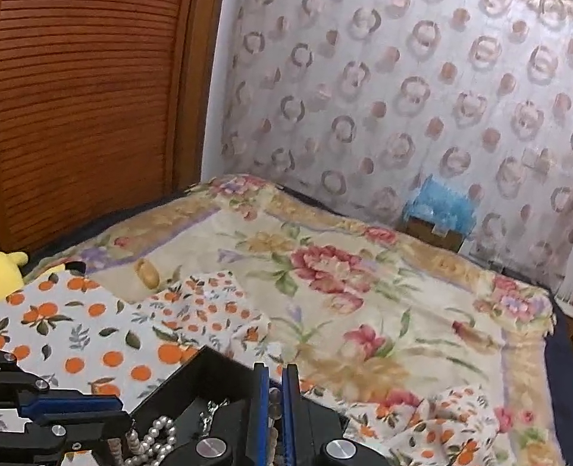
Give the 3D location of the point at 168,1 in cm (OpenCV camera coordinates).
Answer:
(-37.5, -78.9, 100.3)

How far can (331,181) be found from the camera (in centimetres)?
212.6

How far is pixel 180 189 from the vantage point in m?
1.391

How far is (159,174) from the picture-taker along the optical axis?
130.5 centimetres

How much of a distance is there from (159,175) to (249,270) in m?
0.572

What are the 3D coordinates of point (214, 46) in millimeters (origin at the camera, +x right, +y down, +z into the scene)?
(-420, -1147, 2001)

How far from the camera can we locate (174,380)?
0.246 metres

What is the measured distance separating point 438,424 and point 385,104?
169.7 cm

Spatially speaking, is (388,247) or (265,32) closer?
(388,247)

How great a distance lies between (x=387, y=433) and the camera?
21.69 inches

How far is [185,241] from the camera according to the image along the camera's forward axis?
1027 millimetres

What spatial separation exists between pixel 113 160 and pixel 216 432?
45.27 inches

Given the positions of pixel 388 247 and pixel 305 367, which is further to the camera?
pixel 388 247

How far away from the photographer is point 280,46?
1.956 metres

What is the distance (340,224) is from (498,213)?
1.021m

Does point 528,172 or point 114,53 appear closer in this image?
point 114,53

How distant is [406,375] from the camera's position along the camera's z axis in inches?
28.36
